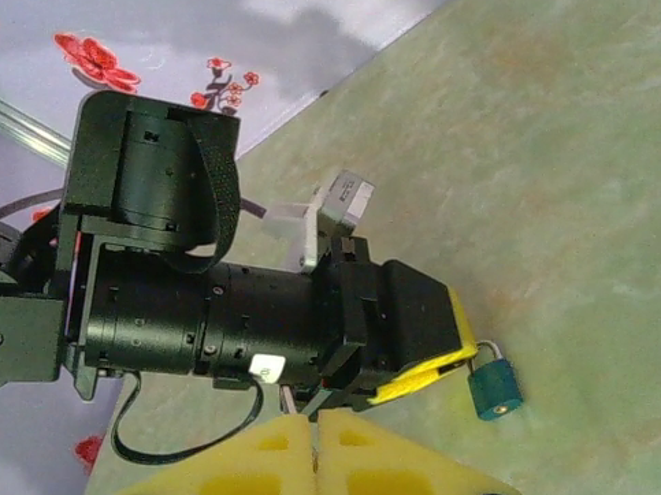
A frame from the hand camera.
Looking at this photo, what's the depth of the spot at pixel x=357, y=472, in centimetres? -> about 6.9 cm
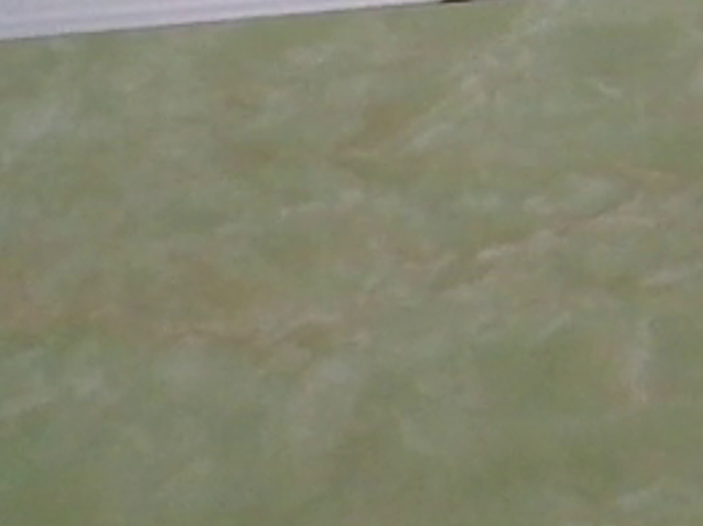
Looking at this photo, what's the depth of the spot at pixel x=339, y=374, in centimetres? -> about 40.8 cm
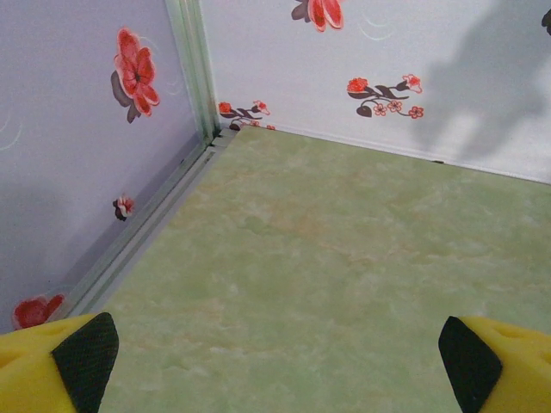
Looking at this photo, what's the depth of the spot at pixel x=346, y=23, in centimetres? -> about 44.7 cm
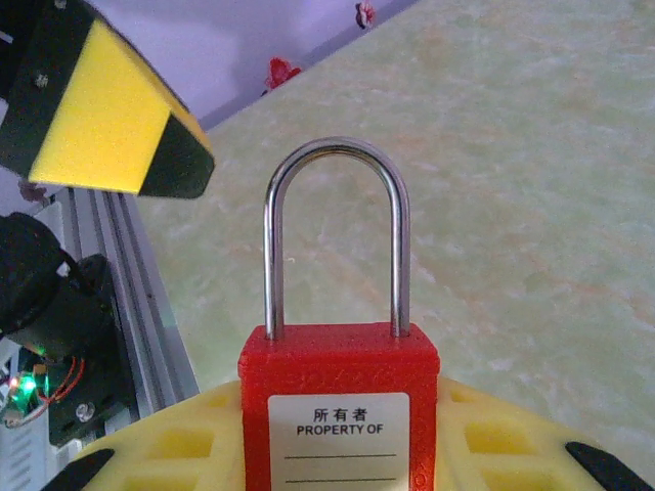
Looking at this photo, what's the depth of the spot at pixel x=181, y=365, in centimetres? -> about 32.9 cm
